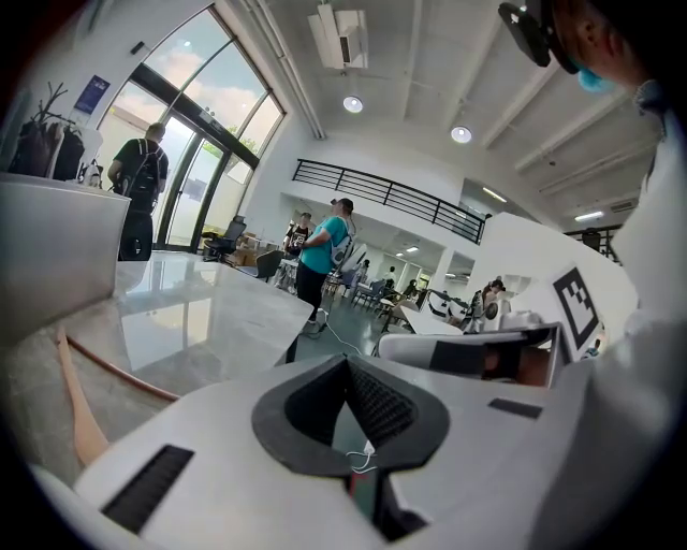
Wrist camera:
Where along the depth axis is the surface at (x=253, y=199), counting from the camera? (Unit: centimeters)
377.4 cm
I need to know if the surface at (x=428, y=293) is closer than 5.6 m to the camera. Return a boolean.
True
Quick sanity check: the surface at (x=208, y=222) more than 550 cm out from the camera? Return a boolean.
False
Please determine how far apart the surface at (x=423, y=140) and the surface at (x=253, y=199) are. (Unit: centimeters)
546.0 cm
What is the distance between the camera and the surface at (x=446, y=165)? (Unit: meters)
3.977 m
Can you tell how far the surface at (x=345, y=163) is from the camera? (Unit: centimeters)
453.0 cm
